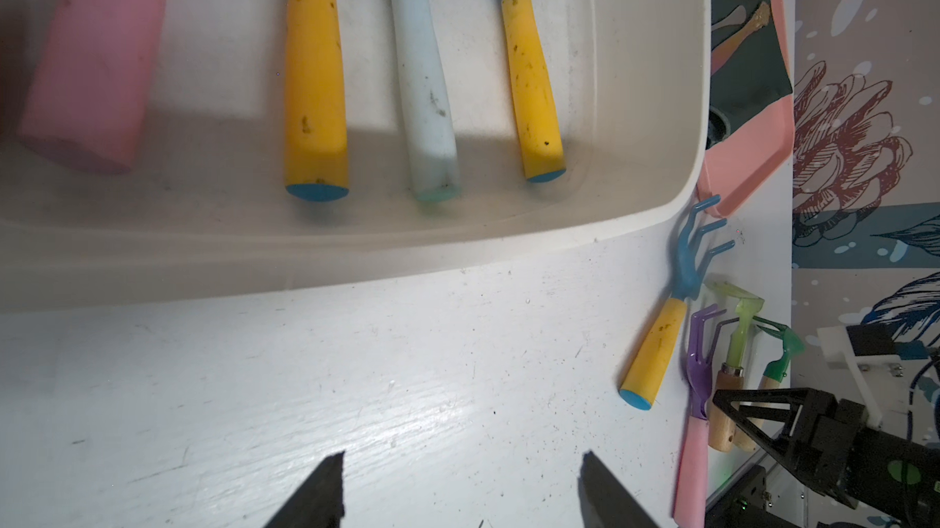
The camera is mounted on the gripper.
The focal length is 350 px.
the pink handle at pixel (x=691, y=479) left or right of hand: Right.
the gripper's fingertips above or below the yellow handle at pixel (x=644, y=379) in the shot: Below.
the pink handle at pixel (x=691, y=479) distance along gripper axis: 15.8 centimeters.
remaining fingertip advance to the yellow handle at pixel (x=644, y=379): 15.4 centimeters.
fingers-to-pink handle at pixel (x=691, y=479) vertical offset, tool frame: 24.0 centimeters down.
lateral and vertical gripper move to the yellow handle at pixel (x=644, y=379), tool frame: 15.0 centimeters right / 11.3 centimeters down.
